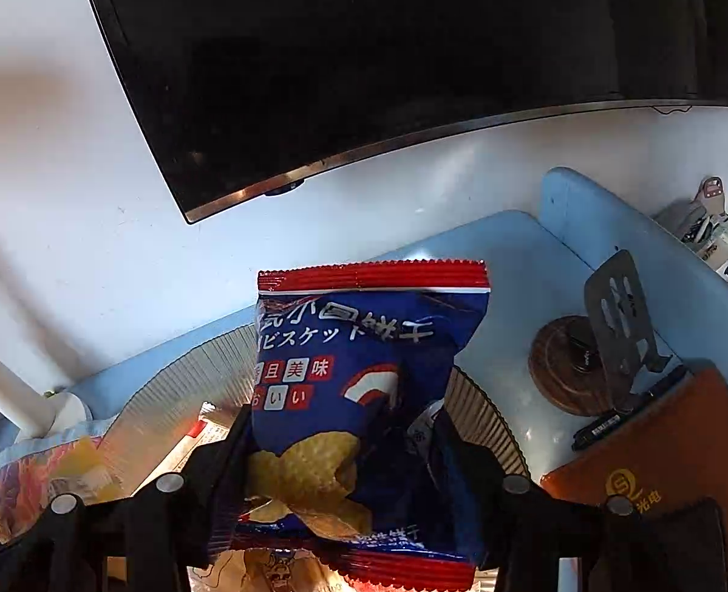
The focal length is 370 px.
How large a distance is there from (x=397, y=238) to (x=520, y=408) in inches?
8.77

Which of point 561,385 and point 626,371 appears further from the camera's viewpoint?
point 561,385

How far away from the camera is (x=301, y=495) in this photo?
80 mm

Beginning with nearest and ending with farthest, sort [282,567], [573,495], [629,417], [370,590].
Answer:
[370,590] < [282,567] < [573,495] < [629,417]

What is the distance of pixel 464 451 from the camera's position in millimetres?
87

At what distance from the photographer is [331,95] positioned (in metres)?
0.19

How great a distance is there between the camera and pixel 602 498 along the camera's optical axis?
16.6 centimetres

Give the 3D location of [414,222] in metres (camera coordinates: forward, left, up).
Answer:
(0.395, -0.054, 0.078)

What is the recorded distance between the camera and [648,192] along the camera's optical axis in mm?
504

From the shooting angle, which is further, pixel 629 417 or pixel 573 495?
pixel 629 417

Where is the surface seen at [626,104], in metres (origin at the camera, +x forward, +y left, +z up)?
(0.247, -0.242, 0.178)

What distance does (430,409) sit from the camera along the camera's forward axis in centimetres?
9.8

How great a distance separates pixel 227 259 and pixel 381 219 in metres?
0.16

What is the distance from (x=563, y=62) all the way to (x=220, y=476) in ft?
1.03

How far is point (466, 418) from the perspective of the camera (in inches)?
6.64

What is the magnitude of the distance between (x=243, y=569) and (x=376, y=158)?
333mm

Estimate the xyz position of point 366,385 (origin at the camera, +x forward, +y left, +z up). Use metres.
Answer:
(0.091, -0.001, -0.022)

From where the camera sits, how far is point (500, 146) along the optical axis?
14.31 inches

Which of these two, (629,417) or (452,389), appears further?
(629,417)

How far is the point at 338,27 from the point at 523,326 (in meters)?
0.26

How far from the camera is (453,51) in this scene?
0.19 meters

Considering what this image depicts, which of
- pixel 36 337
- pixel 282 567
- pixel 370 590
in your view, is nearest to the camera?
pixel 370 590

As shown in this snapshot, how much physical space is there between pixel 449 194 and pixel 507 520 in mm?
362
